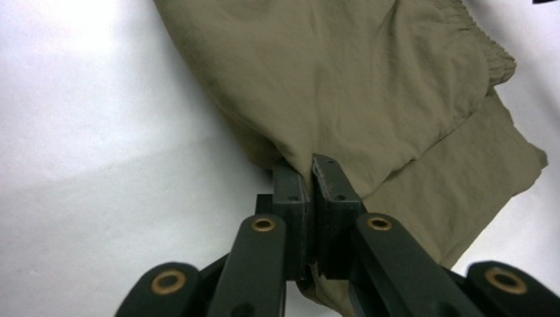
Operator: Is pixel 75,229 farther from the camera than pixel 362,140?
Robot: No.
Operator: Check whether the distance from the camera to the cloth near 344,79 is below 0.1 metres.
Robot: No.
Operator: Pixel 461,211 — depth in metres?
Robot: 0.185 metres.
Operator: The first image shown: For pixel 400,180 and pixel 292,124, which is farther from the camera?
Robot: Pixel 400,180.
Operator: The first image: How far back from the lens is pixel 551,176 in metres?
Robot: 0.263 metres.
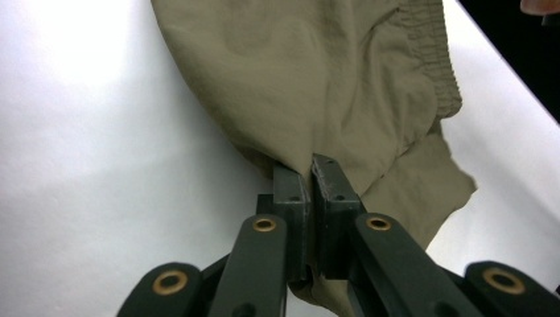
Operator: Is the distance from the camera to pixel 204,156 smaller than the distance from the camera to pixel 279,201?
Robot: No.
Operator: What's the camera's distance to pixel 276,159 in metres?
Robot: 0.114 metres.
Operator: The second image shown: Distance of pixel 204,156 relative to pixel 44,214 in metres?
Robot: 0.091 metres.
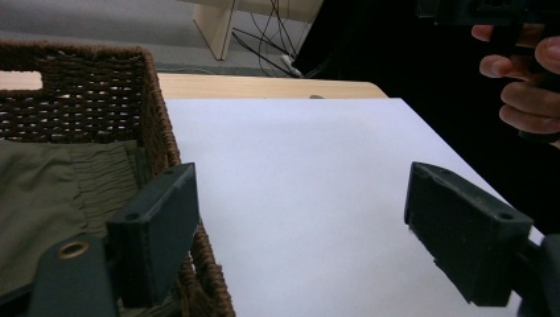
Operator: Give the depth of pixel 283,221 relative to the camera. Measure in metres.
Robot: 0.355 metres.
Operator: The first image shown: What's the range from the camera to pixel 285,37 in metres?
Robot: 0.162 metres.
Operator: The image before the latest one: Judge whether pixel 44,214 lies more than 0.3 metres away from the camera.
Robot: No.
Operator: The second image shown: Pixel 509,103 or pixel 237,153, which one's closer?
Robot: Pixel 237,153.
